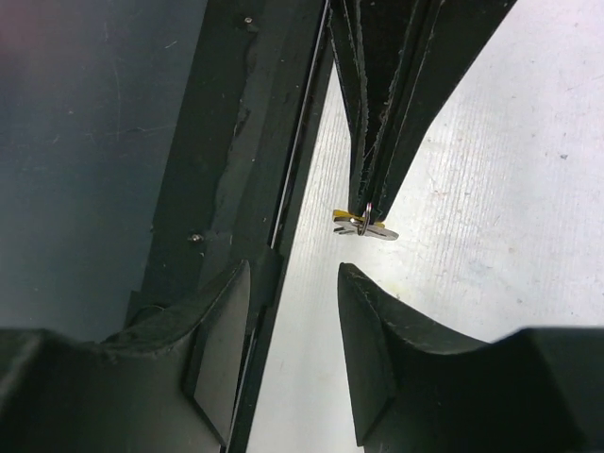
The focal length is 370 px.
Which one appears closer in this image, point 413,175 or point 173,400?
point 173,400

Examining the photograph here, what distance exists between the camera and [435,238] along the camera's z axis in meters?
0.34

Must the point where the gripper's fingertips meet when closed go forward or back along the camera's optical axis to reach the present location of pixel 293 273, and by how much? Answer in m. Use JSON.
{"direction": "forward", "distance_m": 0.212}

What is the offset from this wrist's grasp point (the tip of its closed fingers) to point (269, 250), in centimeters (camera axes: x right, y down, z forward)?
(-2.8, 0.7, 22.2)

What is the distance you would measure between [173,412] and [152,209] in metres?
0.37

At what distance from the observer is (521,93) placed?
0.34 metres

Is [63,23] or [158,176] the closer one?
[158,176]

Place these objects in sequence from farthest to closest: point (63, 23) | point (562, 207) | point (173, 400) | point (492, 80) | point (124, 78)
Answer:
point (63, 23) > point (124, 78) > point (492, 80) > point (562, 207) > point (173, 400)

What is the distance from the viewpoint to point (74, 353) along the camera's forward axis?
0.127 feet

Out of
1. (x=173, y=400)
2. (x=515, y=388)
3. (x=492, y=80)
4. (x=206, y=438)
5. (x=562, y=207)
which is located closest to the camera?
(x=515, y=388)

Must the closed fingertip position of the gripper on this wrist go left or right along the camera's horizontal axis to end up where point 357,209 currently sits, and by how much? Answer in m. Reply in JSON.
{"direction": "right", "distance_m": 0.023}

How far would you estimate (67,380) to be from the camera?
0.04m

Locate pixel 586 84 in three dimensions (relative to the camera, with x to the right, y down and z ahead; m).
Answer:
(0.253, -0.124, 0.324)

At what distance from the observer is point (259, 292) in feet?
1.21

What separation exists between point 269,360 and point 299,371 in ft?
0.10

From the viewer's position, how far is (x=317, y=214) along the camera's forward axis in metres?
0.36

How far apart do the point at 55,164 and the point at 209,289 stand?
434mm

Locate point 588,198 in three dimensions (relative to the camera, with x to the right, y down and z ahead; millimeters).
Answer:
(246, -23, 313)

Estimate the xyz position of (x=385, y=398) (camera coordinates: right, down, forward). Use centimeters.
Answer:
(1.6, 3.3, 7.0)

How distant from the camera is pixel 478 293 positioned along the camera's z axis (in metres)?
0.32

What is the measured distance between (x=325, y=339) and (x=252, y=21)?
343mm

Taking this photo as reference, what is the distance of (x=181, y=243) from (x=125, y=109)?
0.578 ft

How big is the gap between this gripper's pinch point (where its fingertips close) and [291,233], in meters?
0.22

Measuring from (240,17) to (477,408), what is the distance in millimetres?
450

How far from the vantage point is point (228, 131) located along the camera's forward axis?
0.39 m

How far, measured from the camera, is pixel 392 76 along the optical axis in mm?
98

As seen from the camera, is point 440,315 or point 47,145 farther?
point 47,145
